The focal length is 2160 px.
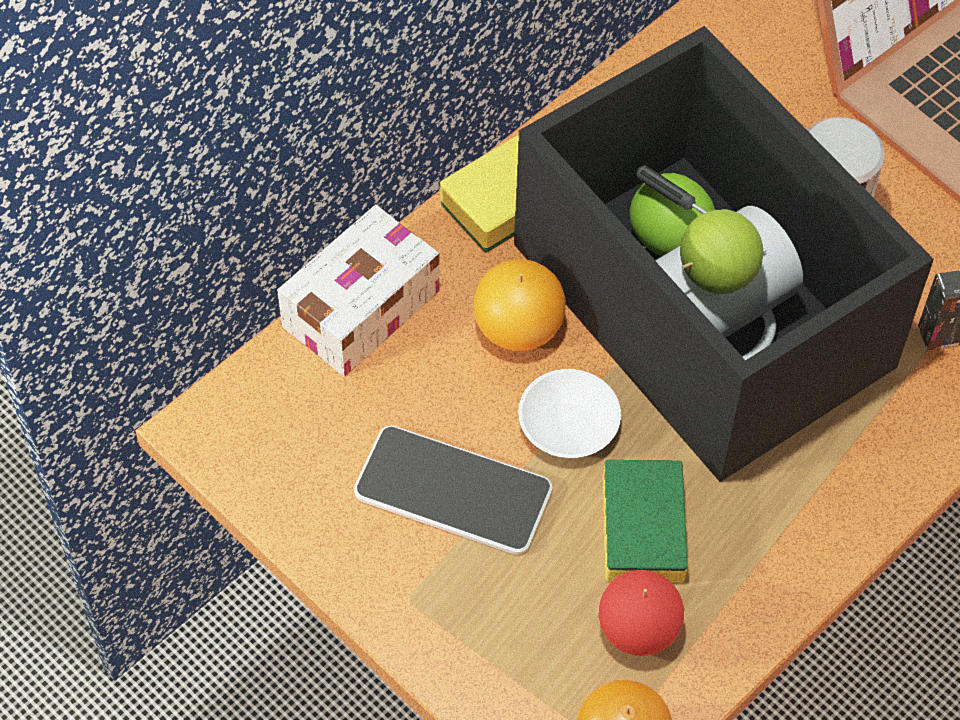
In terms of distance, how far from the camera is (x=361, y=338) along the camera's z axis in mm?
1866

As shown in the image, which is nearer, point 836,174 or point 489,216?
point 836,174

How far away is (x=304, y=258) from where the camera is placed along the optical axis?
2316mm

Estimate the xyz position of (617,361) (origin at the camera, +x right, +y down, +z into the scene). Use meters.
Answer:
(0.121, 0.001, 1.895)

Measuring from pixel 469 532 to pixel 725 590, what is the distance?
0.218m

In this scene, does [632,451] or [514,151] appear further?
[514,151]

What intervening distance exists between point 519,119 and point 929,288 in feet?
2.246

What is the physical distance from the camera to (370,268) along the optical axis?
187.4cm

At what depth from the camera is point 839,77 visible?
2.035 m

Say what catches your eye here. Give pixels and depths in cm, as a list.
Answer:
- phone (453, 489): 182.2 cm
- bowl (569, 413): 186.7 cm

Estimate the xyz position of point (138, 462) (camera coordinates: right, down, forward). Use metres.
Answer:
(-0.370, 0.111, 2.334)

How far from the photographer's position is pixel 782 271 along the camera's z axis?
1.846m

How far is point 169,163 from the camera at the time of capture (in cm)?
200.1

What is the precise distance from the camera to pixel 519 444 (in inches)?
73.04

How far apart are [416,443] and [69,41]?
0.443m

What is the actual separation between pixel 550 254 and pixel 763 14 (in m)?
0.388

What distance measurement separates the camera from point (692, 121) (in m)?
1.962

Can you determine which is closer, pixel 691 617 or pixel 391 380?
pixel 691 617
